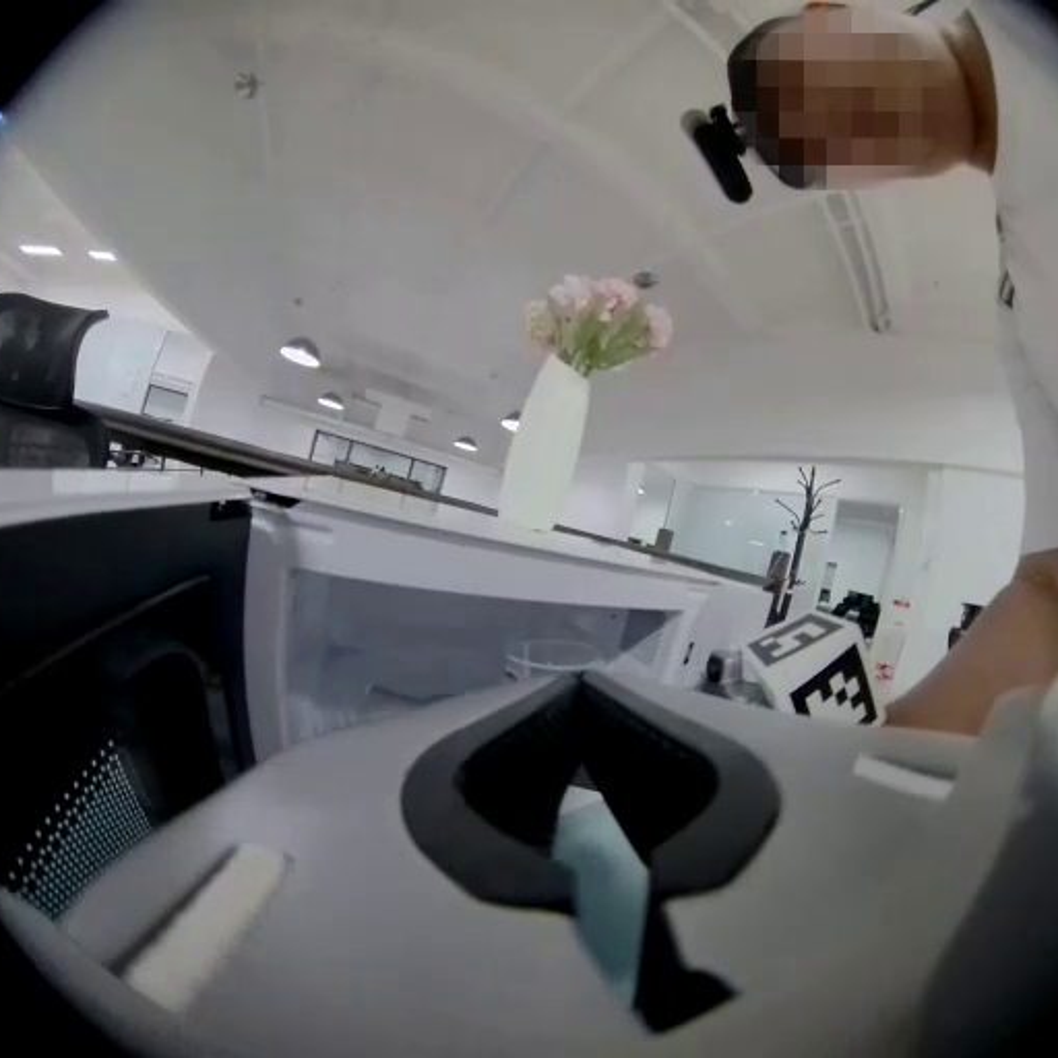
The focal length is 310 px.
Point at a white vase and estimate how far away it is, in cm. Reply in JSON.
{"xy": [552, 420], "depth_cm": 30.8}
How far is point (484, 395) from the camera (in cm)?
588.3
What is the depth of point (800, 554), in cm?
163.2
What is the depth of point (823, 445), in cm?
226.1
